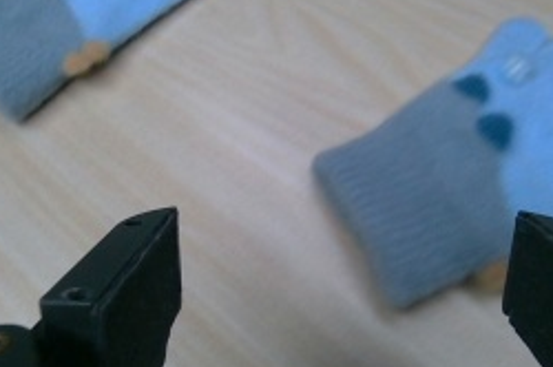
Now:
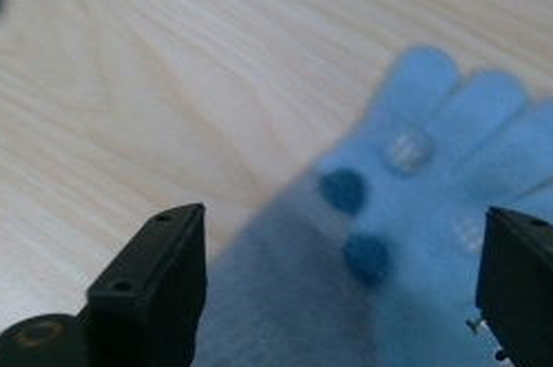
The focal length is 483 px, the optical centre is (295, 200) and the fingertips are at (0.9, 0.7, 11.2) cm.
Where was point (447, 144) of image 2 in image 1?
[548, 69]
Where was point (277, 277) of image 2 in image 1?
[422, 146]
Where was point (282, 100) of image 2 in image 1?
[414, 45]
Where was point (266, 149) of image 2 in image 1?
[401, 77]
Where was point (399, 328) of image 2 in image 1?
[524, 183]
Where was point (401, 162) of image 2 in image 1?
[513, 75]
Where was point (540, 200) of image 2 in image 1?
out of view
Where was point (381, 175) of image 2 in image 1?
[500, 83]
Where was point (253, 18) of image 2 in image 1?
[388, 2]
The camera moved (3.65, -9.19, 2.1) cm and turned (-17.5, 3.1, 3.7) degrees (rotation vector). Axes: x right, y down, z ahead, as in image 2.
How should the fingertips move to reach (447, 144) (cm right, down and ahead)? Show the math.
Same point in image 1: (548, 69)
Lens distortion: small
Corrected for the turn = (548, 69) rotated by (17.5, -3.1, -3.7) degrees = (535, -121)
Parallax in y = -121 − 144 = -265 px
Pixels from centre = -121 − 200 = -321 px
Depth = (focal length × move down − pixels from centre × move ahead) ÷ parallax = (483 × (-9.19) − (-321) × 2.1) ÷ (-265) = (-4438.77 − (-674.1)) ÷ (-265) = -3764.67 ÷ (-265) = 14.2 cm
Right of the camera = (x − centre x) × depth ÷ focal length = (447 − 295) × 14.2 ÷ 483 = 4.5 cm
Down from the camera = (y − centre y) × depth ÷ focal length = (144 − 200) × 14.2 ÷ 483 = -1.6 cm
From the fingertips = (right, down, depth) − fingertips = (4.5, -1.6, 14.2) − (0.9, 0.7, 11.2) = (3.6, -2.3, 3.0) cm
Between the fingers? no
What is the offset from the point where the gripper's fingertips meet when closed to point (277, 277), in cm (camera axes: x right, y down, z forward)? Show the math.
Same point in image 1: (422, 146)
Lens distortion: small
Corrected for the turn = (422, 146) rotated by (17.5, -3.1, -3.7) degrees = (395, -20)
Parallax in y = -20 − 277 = -297 px
Pixels from centre = -20 − 200 = -220 px
Depth = (focal length × move down − pixels from centre × move ahead) ÷ parallax = (483 × (-9.19) − (-220) × 2.1) ÷ (-297) = (-4438.77 − (-462)) ÷ (-297) = -3976.77 ÷ (-297) = 13.4 cm
Right of the camera = (x − centre x) × depth ÷ focal length = (277 − 295) × 13.4 ÷ 483 = -0.5 cm
Down from the camera = (y − centre y) × depth ÷ focal length = (277 − 200) × 13.4 ÷ 483 = 2.1 cm
From the fingertips = (right, down, depth) − fingertips = (-0.5, 2.1, 13.4) − (0.9, 0.7, 11.2) = (-1.4, 1.4, 2.2) cm
Between the fingers? no
